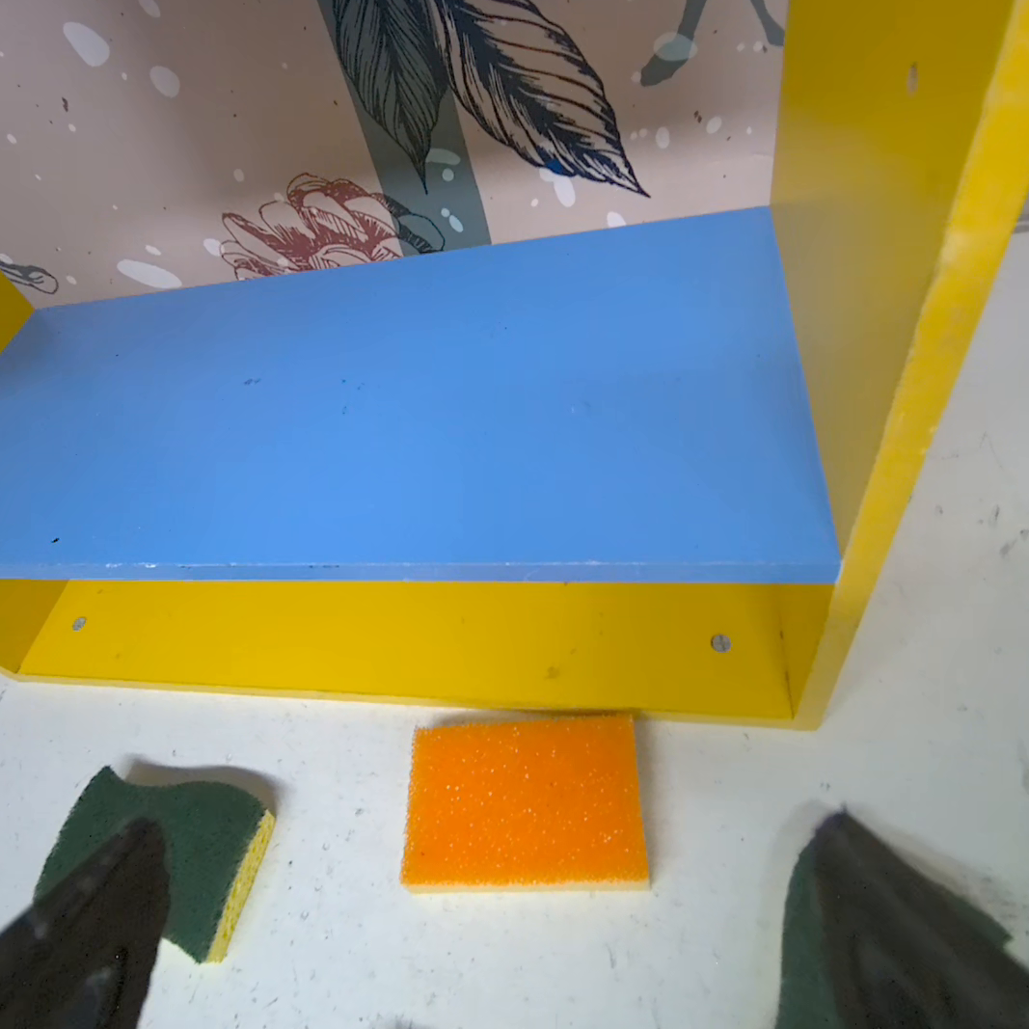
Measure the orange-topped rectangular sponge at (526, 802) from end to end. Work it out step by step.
Physical size ≈ 11.2 cm
Edges: (409, 805), (639, 801)
Apparent size = √((639 − 409)² + (805 − 801)²) = 230 px
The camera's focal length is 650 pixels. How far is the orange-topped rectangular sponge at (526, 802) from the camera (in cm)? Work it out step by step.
Distance from the camera = focal length × physical size / apparent size = 650 × 11.2 / 230 = 31.7 cm
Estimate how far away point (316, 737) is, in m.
0.378
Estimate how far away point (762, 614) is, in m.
0.346
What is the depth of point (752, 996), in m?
0.265
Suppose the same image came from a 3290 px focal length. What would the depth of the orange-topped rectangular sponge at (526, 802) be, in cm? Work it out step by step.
Distance from the camera = focal length × physical size / apparent size = 3290 × 11.2 / 230 = 160.2 cm
